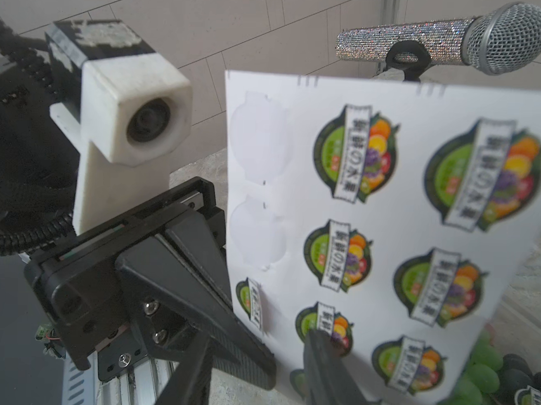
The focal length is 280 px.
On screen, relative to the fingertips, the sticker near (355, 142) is higher.
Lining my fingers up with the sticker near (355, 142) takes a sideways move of 0.9 in right.
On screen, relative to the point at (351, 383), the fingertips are higher.
